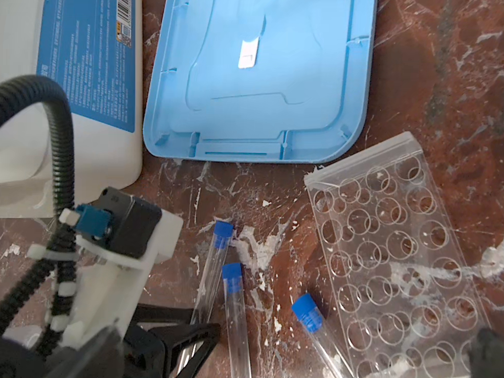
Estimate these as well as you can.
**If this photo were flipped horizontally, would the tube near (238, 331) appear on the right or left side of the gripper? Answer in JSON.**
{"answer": "right"}

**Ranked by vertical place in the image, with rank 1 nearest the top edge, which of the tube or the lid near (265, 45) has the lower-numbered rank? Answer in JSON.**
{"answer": "the lid"}

